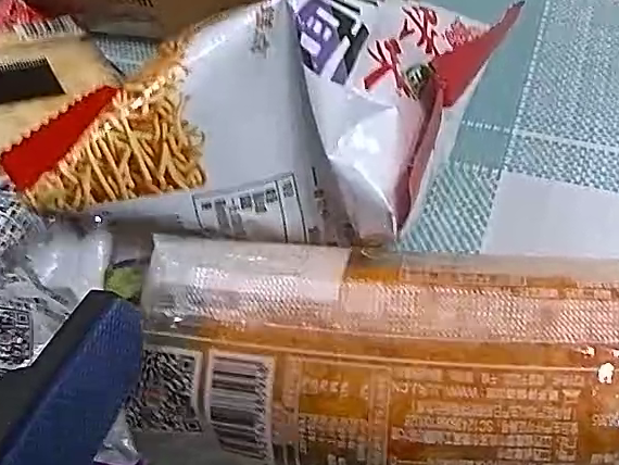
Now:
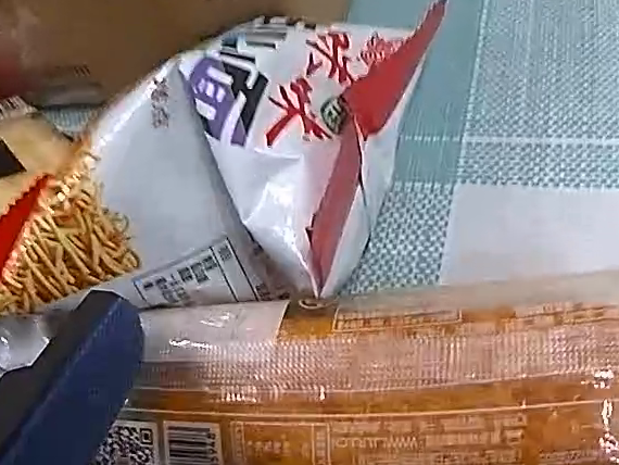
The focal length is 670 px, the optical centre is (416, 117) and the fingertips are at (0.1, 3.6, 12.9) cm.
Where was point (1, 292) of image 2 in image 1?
[53, 184]
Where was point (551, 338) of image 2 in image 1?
[607, 310]
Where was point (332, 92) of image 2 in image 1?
[418, 60]
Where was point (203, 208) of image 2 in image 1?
[279, 140]
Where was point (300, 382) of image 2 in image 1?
[364, 325]
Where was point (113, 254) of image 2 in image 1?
[180, 167]
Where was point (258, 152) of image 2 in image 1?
[356, 94]
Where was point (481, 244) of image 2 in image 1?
[522, 228]
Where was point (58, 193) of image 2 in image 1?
[137, 98]
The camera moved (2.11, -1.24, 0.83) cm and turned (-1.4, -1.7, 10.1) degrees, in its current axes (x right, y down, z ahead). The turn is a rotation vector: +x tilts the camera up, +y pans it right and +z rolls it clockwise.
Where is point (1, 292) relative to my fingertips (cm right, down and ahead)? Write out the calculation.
In image 1: (53, 184)
Lens distortion: too large to triangulate
Estimated depth ≈ 11.6 cm
Right of the camera ≈ -8.6 cm
Down from the camera ≈ 3.6 cm
Offset = (right, down, depth) − fingertips = (-8.6, 3.6, 11.6) − (0.1, 3.6, 12.9) = (-8.7, 0.0, -1.3) cm
Would closing now pinch that exact spot? no
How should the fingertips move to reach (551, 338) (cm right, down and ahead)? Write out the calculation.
In image 1: (607, 310)
Lens distortion: large, but it mostly cancels out here
Without the rotation = (607, 310) rotated by (1.4, 1.7, -10.1) degrees = (657, 256)
Shift in x = 657 − 551 = 106 px
Pixels from centre = 657 − 416 = 241 px
Depth = (focal length × move right − pixels from centre × move ahead) / shift = (670 × 2.11 − 241 × 0.83) / 106 = (1413.7 − 200.03) / 106 = 1213.67 / 106 = 11.4 cm
Right of the camera ≈ 2.4 cm
Down from the camera ≈ 4.0 cm
Offset = (right, down, depth) − fingertips = (2.4, 4.0, 11.4) − (0.1, 3.6, 12.9) = (2.3, 0.4, -1.5) cm
Would closing now pinch that exact spot? maybe
